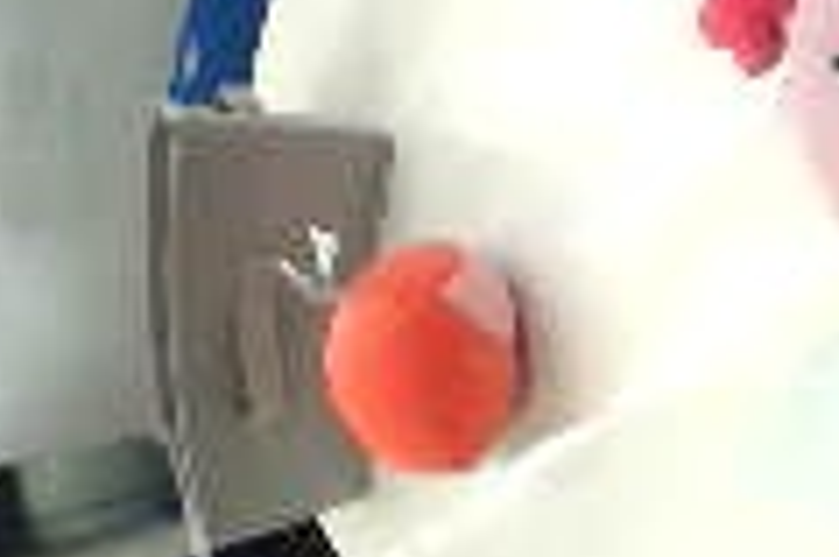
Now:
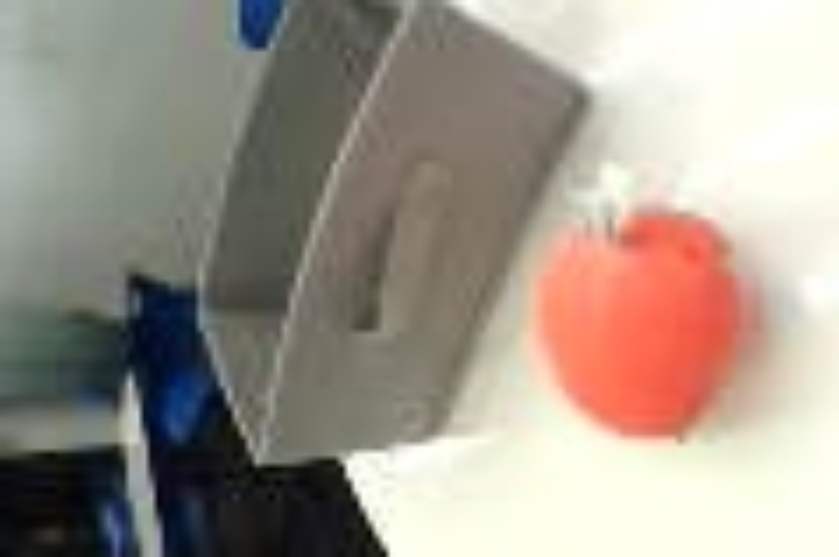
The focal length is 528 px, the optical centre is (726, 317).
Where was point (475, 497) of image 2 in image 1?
[404, 544]
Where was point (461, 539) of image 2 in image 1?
out of view
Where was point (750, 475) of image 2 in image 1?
[581, 495]
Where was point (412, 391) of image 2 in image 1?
[322, 458]
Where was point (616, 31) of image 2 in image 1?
[409, 75]
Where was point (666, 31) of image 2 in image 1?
[438, 61]
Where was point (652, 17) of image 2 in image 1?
[427, 51]
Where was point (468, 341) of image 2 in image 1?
hidden
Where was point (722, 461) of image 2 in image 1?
[556, 484]
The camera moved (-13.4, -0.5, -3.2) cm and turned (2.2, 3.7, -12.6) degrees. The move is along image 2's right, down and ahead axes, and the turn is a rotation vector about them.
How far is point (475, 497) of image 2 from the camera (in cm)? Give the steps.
Match in image 1: (404, 544)
Lens distortion: too large to triangulate
Depth ~ 39.9 cm
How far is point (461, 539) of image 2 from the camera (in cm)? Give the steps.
Match in image 1: out of view, so can't triangulate
Depth ~ 40.6 cm
